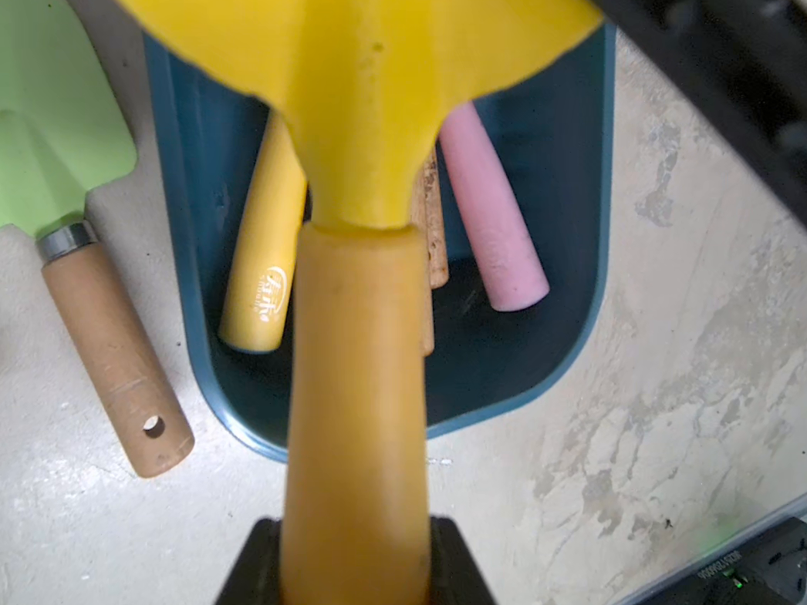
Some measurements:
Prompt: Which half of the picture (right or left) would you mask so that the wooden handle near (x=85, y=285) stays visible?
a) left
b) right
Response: b

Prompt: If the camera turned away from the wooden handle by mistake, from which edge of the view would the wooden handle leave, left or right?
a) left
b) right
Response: a

